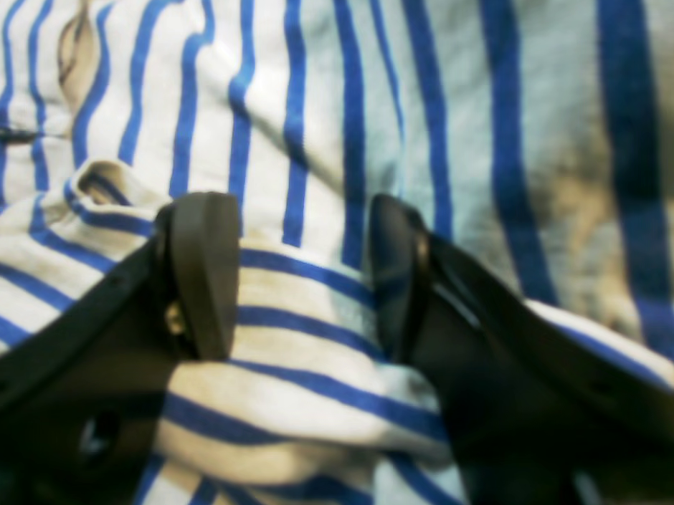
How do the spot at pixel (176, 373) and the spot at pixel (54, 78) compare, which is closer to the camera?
The spot at pixel (176, 373) is closer.
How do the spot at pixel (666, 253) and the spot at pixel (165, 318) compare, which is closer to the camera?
The spot at pixel (165, 318) is closer.
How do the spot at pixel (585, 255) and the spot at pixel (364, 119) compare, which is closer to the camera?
The spot at pixel (585, 255) is closer.
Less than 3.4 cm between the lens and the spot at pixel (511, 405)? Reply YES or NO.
NO
